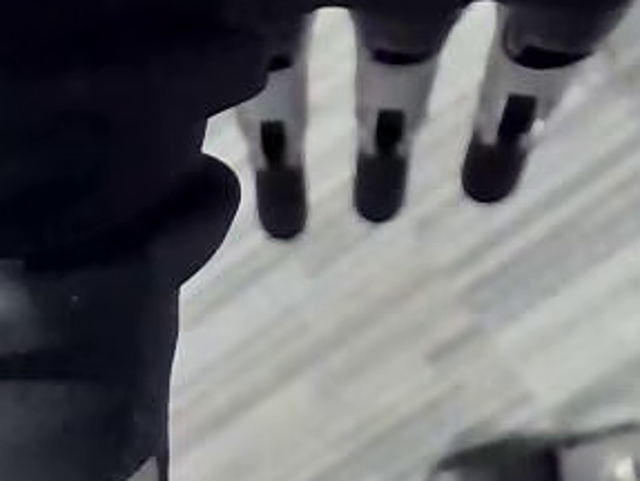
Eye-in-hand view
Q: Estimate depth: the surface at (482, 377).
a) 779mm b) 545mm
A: b) 545mm
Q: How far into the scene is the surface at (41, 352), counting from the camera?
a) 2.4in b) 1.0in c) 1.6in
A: a) 2.4in
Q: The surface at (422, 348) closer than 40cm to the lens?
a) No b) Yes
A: a) No
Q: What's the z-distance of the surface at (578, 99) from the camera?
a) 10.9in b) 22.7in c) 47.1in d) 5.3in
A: b) 22.7in
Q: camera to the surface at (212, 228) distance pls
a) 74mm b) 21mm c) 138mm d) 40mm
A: a) 74mm
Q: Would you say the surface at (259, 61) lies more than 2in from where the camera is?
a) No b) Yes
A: b) Yes
